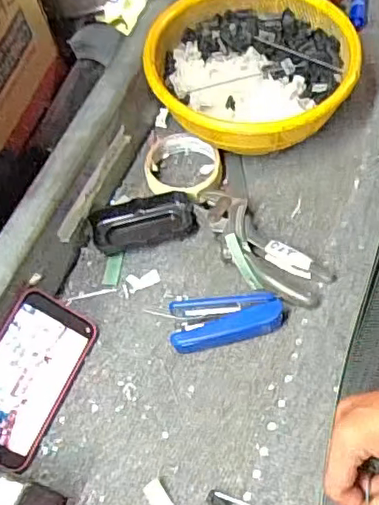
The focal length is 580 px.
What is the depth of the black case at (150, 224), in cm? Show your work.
Endpoints: (91, 234), (195, 211)
Actual size ≈ 11.5 cm
Size in pixels = √((195 - 91)² + (234 - 211)²) = 107 px
Depth = focal length · actual size / size in pixels = 580 · 11.5 / 107 = 62.3 cm
